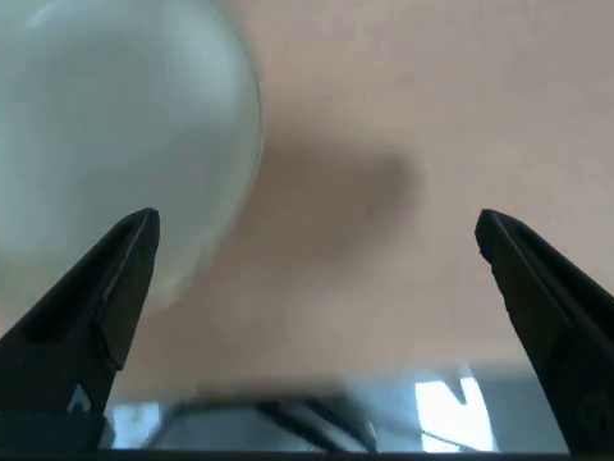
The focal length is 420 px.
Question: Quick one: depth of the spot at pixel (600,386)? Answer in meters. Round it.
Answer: 0.08m.

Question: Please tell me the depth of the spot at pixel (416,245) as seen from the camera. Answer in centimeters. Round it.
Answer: 18cm.

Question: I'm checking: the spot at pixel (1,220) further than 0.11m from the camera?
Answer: Yes.

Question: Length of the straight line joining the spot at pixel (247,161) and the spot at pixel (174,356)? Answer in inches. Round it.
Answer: 4in.

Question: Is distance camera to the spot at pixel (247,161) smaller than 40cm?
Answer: Yes.

